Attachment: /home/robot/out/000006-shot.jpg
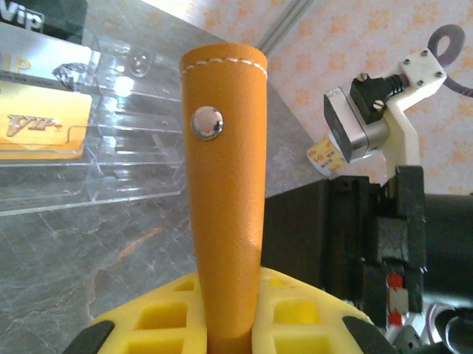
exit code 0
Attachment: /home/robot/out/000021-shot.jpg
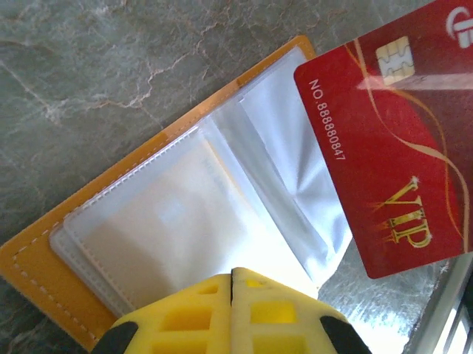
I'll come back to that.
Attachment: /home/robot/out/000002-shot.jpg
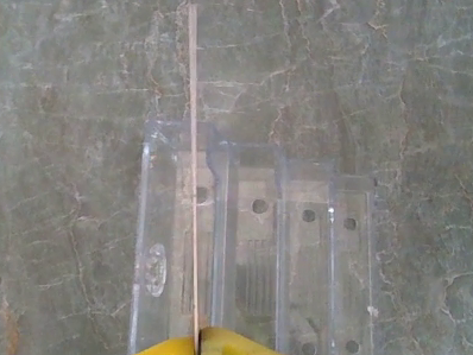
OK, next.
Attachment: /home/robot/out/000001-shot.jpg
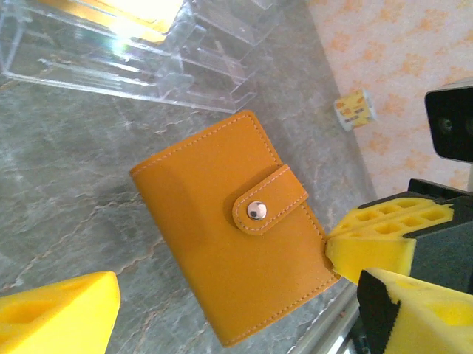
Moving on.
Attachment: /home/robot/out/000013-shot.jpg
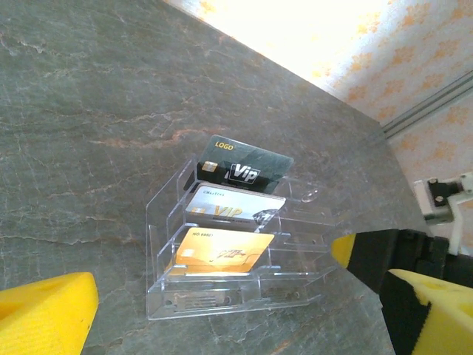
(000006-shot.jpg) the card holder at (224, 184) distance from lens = 0.056 m
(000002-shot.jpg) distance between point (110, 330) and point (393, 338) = 0.143 m
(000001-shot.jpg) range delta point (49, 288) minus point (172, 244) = -0.068 m
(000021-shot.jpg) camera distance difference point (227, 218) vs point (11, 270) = 0.037 m
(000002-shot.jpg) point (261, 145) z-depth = 0.260 m
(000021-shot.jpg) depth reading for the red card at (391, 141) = 0.090 m
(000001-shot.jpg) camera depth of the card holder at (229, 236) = 0.147 m
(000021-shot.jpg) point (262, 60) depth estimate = 0.139 m
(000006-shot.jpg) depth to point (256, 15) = 0.780 m
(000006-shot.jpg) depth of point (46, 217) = 0.219 m
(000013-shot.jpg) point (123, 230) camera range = 0.258 m
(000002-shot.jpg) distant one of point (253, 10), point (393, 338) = Point (253, 10)
